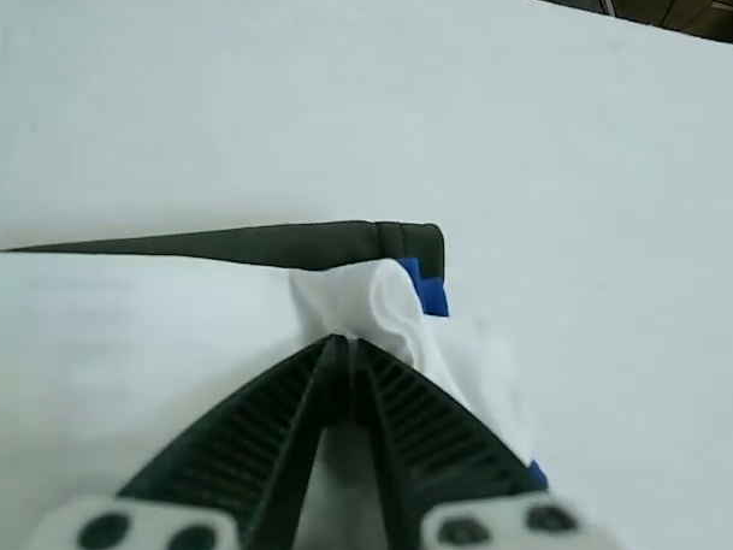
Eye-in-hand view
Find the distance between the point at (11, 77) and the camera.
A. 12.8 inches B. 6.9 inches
B
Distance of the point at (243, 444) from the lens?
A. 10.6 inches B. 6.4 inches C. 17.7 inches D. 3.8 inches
D
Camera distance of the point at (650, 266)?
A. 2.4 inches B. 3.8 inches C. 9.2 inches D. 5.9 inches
C
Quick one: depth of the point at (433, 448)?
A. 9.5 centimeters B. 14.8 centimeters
A
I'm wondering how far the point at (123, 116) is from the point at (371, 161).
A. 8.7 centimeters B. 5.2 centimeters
A
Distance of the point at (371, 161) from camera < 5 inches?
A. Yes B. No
B
